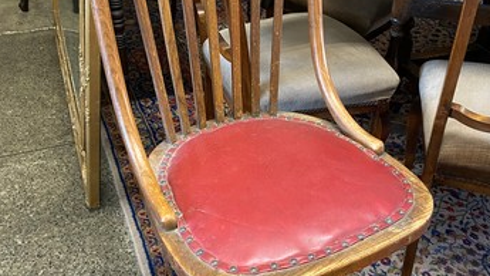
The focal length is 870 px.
In real life, the red leather seat cushion is about 0.35 m long.
